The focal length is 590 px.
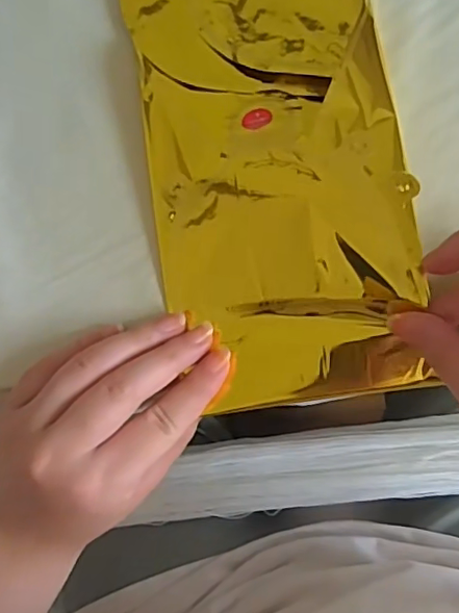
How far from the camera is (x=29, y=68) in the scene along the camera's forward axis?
32.8 cm

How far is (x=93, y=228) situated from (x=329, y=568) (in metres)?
0.30

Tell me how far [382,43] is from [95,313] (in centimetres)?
19.5

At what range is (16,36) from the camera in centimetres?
33.4

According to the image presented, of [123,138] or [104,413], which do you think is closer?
[104,413]

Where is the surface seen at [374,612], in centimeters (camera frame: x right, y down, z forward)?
(9.4, 20.0, 36.3)

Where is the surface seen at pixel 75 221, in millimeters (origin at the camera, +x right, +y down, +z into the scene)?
(-75, -42, 307)

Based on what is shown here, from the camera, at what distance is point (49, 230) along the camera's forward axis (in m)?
0.31

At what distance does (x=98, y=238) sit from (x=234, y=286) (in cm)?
7.5

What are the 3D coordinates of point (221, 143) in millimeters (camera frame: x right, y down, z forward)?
(-3, -78, 291)

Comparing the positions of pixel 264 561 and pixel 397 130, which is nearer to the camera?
pixel 397 130

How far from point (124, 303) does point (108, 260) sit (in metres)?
0.02

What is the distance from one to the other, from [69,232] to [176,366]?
0.298ft

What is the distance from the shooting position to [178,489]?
1.581 feet

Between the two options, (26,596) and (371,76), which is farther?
(26,596)

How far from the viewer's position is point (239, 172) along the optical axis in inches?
11.08

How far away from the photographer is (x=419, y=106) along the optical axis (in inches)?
11.20

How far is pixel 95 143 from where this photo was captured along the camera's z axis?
1.024ft

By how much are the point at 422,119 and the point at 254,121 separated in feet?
0.27

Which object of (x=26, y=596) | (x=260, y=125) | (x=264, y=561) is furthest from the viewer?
(x=264, y=561)

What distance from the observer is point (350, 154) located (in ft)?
0.88

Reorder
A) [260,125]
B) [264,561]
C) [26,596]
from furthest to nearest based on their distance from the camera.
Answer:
[264,561] → [26,596] → [260,125]

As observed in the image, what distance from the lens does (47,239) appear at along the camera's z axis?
0.31 m
